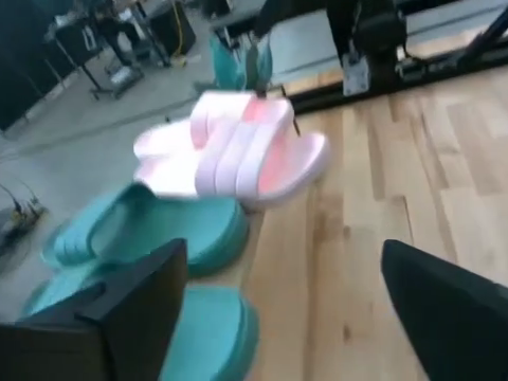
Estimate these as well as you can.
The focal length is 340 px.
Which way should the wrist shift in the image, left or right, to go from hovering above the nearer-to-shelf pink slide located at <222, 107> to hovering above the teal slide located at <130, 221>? Left.
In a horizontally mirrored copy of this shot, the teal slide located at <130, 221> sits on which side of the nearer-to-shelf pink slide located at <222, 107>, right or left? Right.
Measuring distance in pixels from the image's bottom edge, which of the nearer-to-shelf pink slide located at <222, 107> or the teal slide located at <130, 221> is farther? The nearer-to-shelf pink slide.
